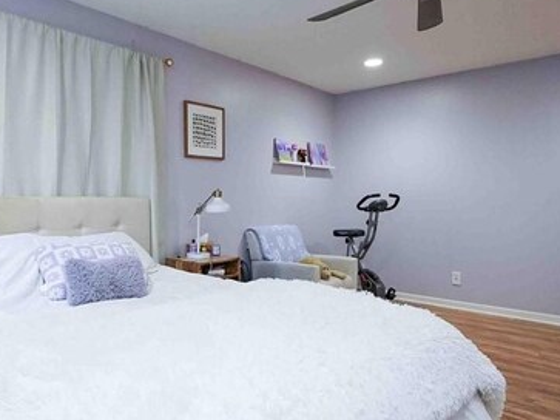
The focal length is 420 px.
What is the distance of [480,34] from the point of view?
12.0ft

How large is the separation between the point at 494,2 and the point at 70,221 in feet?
10.6

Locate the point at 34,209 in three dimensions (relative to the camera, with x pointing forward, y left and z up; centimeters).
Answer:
(237, 152, 1)

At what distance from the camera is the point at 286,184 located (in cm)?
476

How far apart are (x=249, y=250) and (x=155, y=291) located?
76.7 inches

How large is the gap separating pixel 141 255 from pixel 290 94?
2933mm

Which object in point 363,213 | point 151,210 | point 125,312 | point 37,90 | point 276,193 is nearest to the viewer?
point 125,312

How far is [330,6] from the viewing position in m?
3.03

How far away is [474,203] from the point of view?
472 centimetres

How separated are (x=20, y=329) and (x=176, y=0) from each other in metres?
2.33

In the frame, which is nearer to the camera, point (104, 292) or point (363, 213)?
point (104, 292)

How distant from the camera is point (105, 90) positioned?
285cm

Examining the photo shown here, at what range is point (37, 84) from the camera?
2.46m

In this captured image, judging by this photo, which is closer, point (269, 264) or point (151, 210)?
point (151, 210)

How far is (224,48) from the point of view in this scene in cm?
373

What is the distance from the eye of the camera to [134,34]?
10.2 feet

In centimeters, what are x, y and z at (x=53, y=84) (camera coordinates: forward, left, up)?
(252, 148, 82)

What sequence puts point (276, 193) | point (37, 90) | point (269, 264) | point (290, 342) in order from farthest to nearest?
point (276, 193) → point (269, 264) → point (37, 90) → point (290, 342)

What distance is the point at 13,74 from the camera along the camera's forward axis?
235 centimetres

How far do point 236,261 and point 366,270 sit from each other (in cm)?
163

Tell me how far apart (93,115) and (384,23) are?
2.31m

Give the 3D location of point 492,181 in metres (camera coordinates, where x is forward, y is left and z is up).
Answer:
(4.63, -2.15, 0.30)

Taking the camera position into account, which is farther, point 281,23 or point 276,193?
point 276,193
